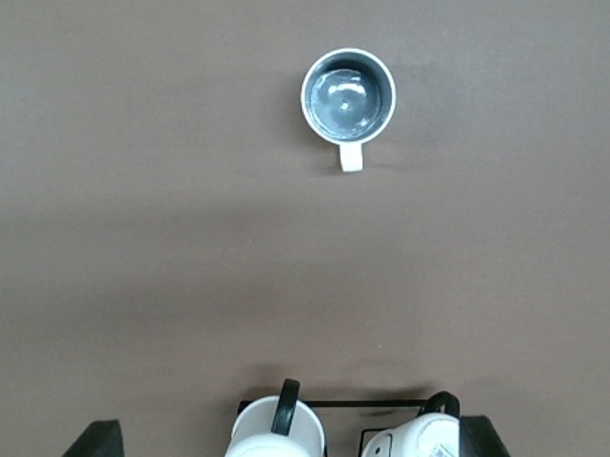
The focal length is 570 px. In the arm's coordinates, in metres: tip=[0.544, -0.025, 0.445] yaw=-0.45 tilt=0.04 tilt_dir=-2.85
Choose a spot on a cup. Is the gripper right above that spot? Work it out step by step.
Cup: pixel (349, 96)
Going straight down, the gripper lands at: (326, 217)
Offset right in the image ~ 0.026 m
Offset up in the image ~ 0.124 m
Image right, in the arm's axes = (cos(yaw), sin(yaw)) = (cos(-0.45), sin(-0.45)) = (0.900, -0.435)
Image up, in the arm's axes = (-sin(yaw), cos(yaw)) = (0.435, 0.900)
Move = offset right * image right + offset up * image up = 0.026 * (0.900, -0.435) + 0.124 * (0.435, 0.900) = (0.077, 0.100) m
Goal = tip + move = (0.544, -0.025) + (0.077, 0.100) = (0.621, 0.075) m
Distance to move = sqrt(0.077**2 + 0.100**2) = 0.126 m
Lined up (within 0.02 m)? 0.126 >= 0.02, so no
